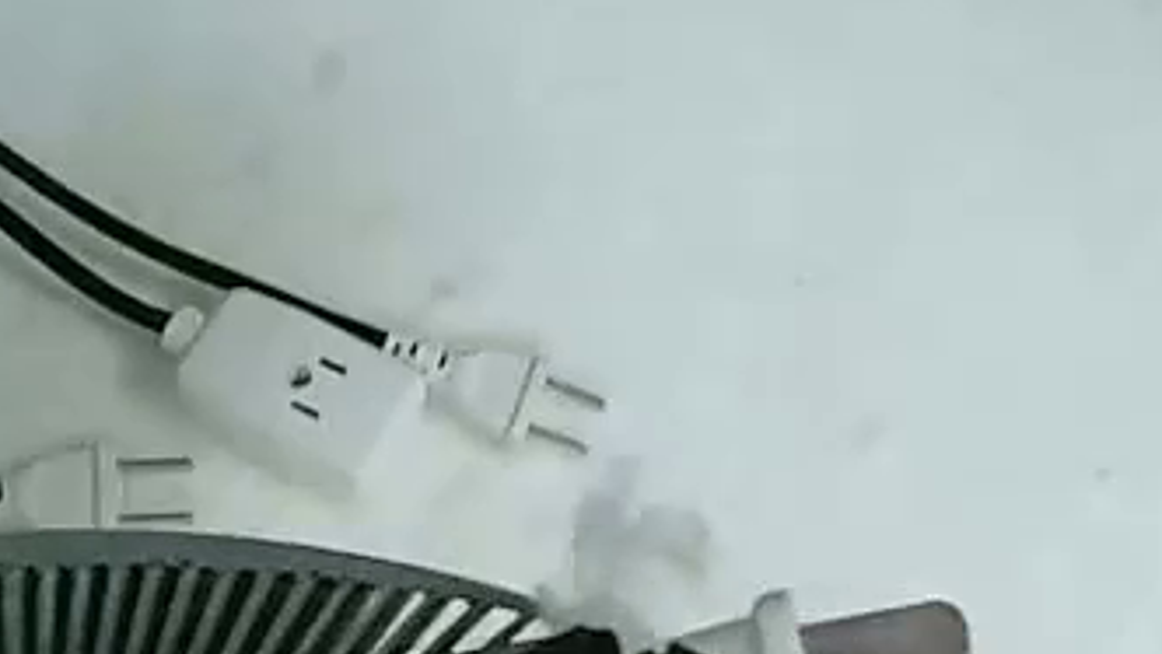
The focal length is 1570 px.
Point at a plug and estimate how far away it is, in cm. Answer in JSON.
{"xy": [306, 396], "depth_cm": 34.7}
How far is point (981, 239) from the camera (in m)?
0.423
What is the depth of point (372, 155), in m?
0.389
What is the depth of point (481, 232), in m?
0.389
